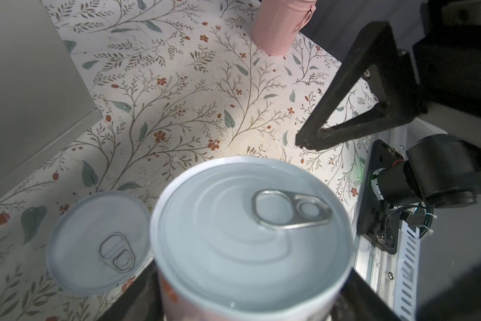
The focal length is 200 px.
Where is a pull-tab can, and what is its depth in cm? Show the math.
Pixel: (250, 231)
Edges: (150, 239), (353, 239)
Size in the image = 353 - 150 = 203 px
Physical size ≈ 6.9 cm
Depth = focal length · physical size / size in the image = 200 · 6.9 / 203 = 6.8 cm
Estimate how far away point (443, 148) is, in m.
0.262
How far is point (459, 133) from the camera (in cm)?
11.1
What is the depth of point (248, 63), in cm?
39.5
